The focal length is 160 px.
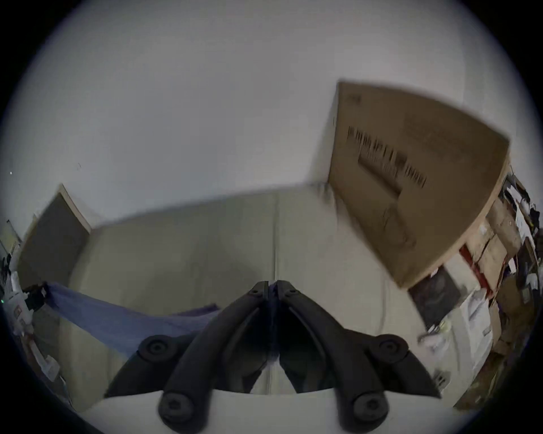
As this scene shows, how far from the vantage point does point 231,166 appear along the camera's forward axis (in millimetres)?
619

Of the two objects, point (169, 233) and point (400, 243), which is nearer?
point (400, 243)

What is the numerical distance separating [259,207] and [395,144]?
0.475 metres

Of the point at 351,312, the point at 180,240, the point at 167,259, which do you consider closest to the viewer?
the point at 351,312

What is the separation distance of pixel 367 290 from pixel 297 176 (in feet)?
1.777

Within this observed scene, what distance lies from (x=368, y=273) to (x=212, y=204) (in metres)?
0.573

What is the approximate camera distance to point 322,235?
472 mm

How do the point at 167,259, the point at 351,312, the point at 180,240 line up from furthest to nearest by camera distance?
the point at 180,240 → the point at 167,259 → the point at 351,312

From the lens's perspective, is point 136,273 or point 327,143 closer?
point 136,273

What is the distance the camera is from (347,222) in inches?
19.89

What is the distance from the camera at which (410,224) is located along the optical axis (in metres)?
0.315

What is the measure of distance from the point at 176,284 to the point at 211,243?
163 mm

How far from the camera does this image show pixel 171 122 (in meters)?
0.434

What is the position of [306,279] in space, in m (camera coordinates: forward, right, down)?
(0.376, 0.087, 0.154)

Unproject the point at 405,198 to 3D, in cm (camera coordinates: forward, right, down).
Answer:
(32.1, 34.9, -4.9)

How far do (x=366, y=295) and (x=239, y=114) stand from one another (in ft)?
2.211

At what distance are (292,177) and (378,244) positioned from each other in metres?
0.453

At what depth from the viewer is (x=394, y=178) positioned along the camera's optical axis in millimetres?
347

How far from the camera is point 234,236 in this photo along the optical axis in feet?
1.563

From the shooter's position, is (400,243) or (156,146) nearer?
(400,243)

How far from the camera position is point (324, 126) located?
55.9cm

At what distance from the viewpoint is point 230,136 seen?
52.9 centimetres

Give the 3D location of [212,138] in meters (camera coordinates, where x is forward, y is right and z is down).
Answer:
(0.519, -0.215, -0.289)
